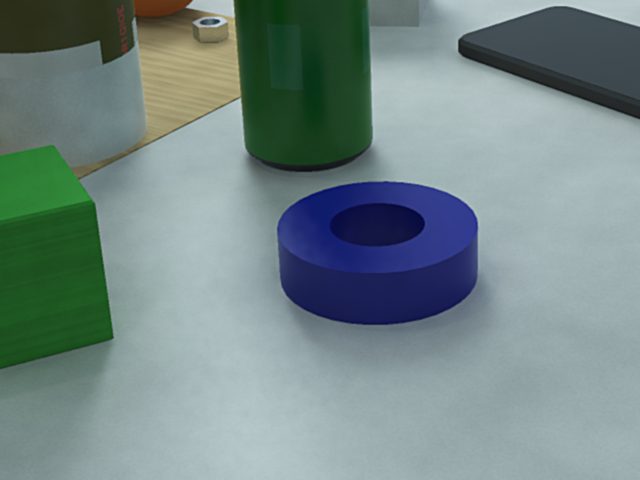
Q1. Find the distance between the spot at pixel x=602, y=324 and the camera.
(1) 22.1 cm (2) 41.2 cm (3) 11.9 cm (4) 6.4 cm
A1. (2)

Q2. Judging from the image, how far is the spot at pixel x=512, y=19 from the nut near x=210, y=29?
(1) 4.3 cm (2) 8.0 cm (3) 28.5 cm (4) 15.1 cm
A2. (4)

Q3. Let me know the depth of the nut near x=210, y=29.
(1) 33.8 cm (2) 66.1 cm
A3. (2)

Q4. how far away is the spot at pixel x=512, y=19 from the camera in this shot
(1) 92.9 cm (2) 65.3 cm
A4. (2)

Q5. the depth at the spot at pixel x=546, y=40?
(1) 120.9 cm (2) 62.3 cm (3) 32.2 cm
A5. (2)

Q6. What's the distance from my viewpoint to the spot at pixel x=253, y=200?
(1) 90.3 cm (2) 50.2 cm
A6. (2)

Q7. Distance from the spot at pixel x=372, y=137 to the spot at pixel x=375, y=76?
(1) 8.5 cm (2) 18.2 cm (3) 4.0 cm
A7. (1)

